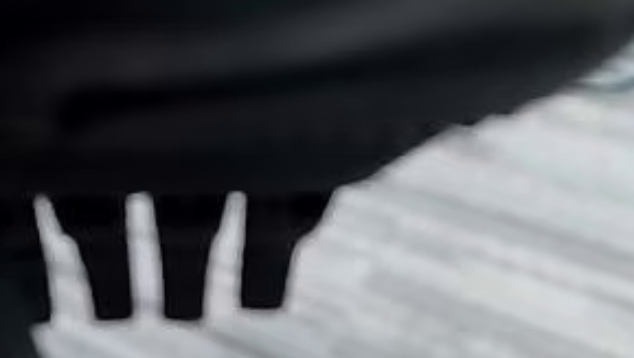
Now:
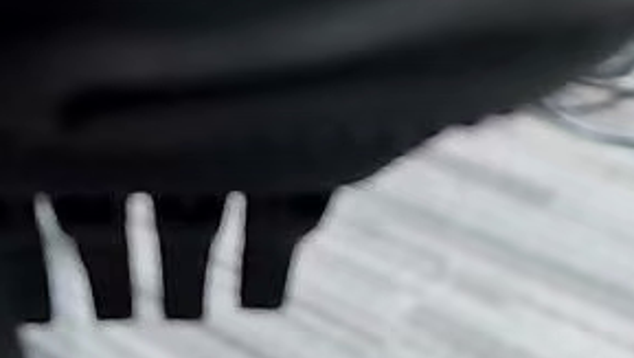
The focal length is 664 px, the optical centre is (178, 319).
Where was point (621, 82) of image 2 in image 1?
hidden
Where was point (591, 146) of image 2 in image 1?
hidden
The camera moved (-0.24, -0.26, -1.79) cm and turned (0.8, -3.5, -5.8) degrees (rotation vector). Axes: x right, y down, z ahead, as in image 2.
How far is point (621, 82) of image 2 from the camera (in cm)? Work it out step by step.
Match in image 1: hidden, so can't triangulate
Depth ≈ 67.2 cm
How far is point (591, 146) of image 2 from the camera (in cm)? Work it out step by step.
Match in image 1: hidden, so can't triangulate
Depth ≈ 64.9 cm
